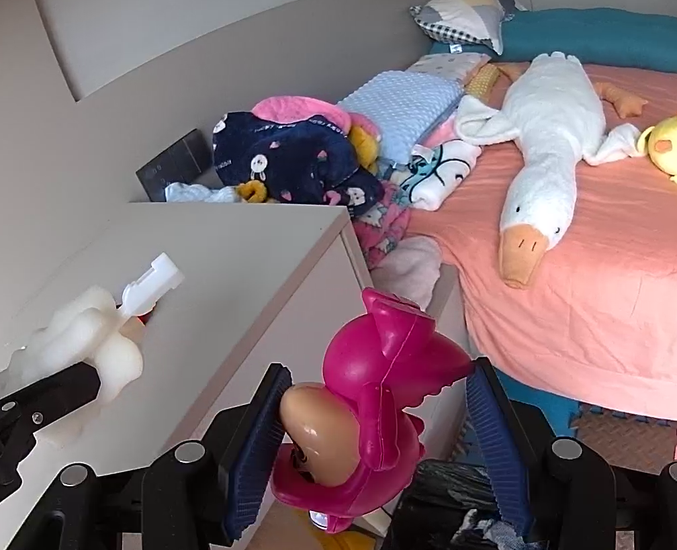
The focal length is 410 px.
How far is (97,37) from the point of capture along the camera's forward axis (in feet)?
1.846

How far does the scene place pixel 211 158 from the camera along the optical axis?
0.835m

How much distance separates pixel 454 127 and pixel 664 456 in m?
0.956

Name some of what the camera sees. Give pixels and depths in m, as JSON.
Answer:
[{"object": "pink toy", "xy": [372, 413], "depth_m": 0.095}]

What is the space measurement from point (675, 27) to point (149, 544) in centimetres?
205.1

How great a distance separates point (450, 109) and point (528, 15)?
102.1 centimetres

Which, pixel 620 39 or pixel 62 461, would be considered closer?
pixel 62 461

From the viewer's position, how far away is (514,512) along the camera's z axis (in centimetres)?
6.5

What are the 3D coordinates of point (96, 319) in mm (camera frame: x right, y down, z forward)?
(-103, 19, 153)

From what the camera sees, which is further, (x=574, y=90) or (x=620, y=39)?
(x=620, y=39)

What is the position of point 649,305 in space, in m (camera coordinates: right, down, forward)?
(0.549, 0.057, 0.582)

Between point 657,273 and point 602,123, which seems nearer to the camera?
point 657,273

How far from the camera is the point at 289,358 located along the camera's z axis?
38.2 centimetres

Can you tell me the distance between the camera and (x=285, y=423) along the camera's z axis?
100 millimetres

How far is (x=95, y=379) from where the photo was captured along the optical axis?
155mm

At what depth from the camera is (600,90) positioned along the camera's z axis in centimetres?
102.0

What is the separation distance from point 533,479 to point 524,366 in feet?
2.853

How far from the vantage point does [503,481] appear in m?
0.074
